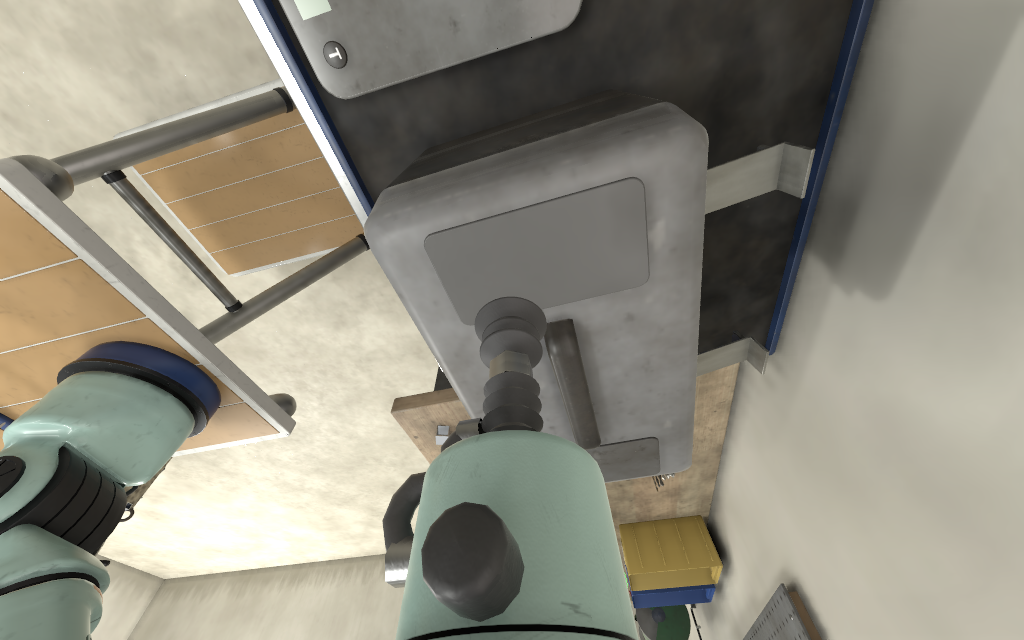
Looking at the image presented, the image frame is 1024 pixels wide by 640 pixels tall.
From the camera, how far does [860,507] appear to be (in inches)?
16.15

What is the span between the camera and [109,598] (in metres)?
3.504

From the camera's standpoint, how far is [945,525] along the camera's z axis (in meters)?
0.311

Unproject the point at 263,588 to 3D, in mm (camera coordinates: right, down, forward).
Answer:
(-2484, 2684, 3611)

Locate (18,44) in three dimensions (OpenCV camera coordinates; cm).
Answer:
(-143.3, -80.0, 104.9)

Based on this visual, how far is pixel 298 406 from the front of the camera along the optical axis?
210.8 centimetres

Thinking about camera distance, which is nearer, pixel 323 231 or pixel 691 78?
pixel 691 78

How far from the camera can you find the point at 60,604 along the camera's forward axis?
308 millimetres

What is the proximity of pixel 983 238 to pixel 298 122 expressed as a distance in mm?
1352

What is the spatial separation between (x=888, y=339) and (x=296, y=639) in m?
4.606

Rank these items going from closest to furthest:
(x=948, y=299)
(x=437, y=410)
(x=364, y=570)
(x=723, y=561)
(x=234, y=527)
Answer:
(x=948, y=299), (x=437, y=410), (x=723, y=561), (x=234, y=527), (x=364, y=570)

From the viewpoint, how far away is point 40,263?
0.409m

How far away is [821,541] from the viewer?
19.71 inches

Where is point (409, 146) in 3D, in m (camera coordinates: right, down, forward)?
(-0.098, -0.167, 0.347)

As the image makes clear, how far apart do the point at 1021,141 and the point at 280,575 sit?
16.808 feet

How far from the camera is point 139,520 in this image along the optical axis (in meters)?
3.033

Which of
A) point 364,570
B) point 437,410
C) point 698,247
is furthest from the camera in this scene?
point 364,570

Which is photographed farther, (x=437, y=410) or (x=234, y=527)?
(x=234, y=527)

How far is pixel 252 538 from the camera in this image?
10.816 ft

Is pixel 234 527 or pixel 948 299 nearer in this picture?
pixel 948 299

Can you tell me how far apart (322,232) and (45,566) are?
44.12 inches

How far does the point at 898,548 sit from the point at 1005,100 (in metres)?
0.406

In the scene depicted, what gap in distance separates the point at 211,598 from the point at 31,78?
4.668 m
